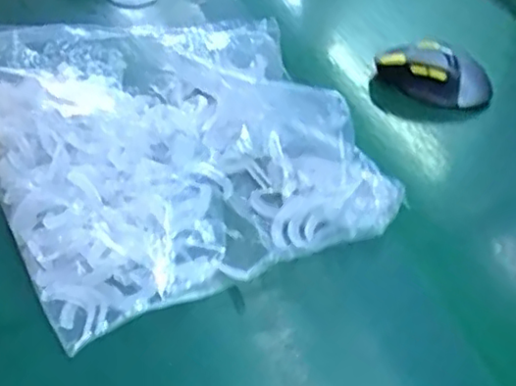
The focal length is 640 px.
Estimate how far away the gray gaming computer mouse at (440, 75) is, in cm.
65.9
